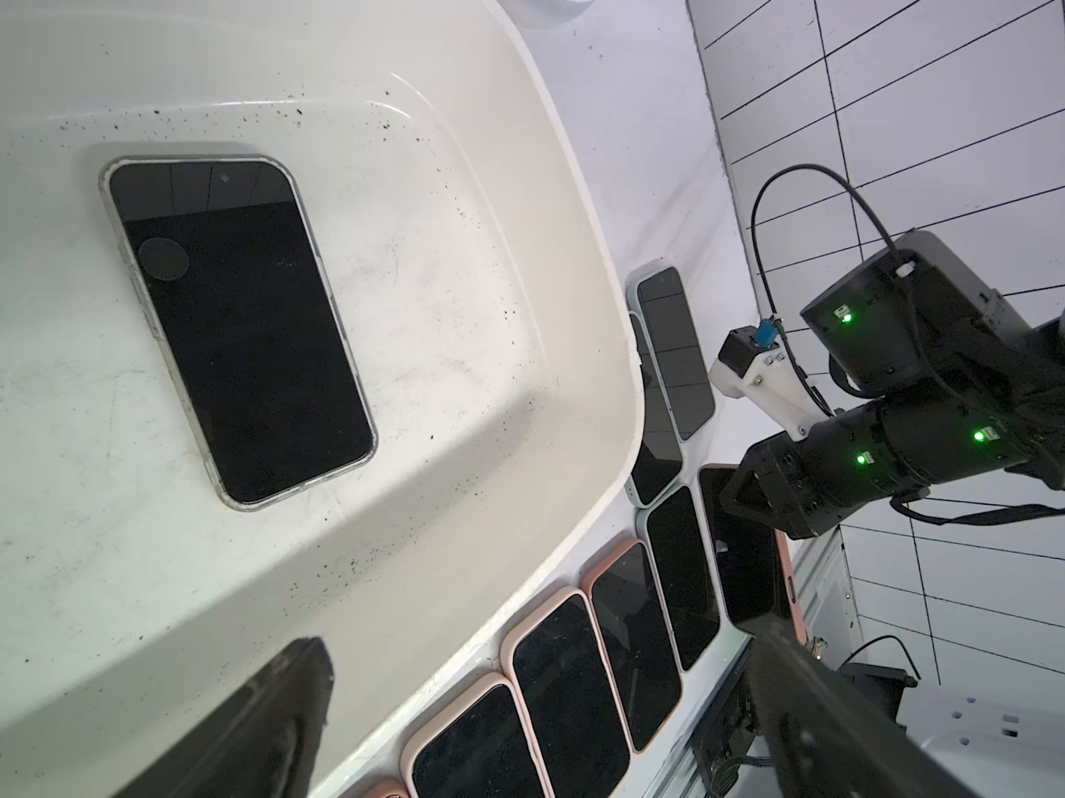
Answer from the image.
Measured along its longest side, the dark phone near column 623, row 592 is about 14.3 cm.
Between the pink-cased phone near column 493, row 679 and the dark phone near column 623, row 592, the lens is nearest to the pink-cased phone.
